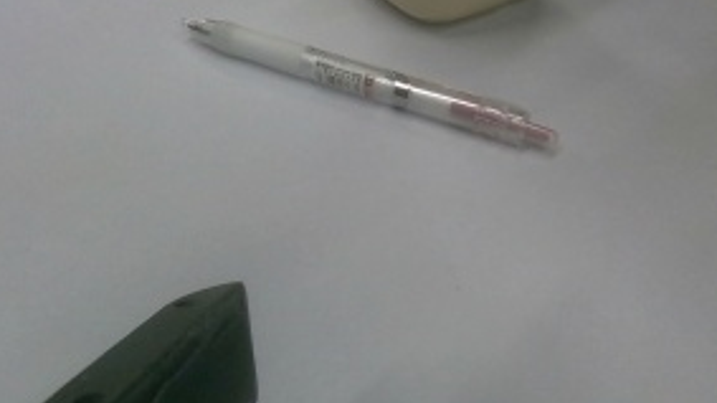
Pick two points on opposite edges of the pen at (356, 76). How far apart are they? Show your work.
True size ~ 14.7 cm
Opposite edges: (185, 23), (555, 138)
Size in pixels = sqrt((555 - 185)**2 + (138 - 23)**2) = 387 px
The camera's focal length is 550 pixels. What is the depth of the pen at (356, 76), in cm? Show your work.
Distance = focal length * true size / size in pixels = 550 * 14.7 / 387 = 20.9 cm
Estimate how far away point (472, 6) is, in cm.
22.9
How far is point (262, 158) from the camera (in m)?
0.18
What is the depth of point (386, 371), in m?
0.14
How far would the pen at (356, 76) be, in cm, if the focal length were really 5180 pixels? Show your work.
Distance = focal length * true size / size in pixels = 5180 * 14.7 / 387 = 196.8 cm
